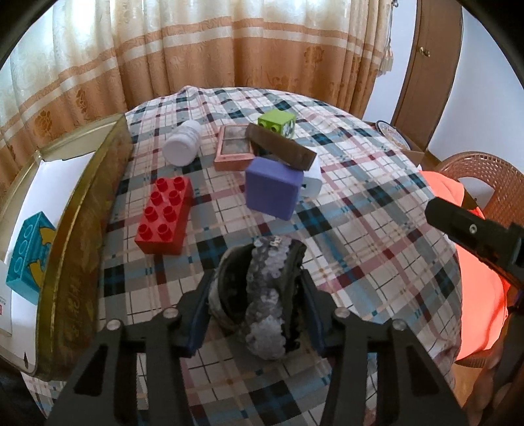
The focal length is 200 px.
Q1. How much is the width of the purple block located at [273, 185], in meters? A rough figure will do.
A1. Approximately 0.04 meters.

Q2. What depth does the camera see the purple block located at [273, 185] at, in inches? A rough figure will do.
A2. Approximately 5 inches.

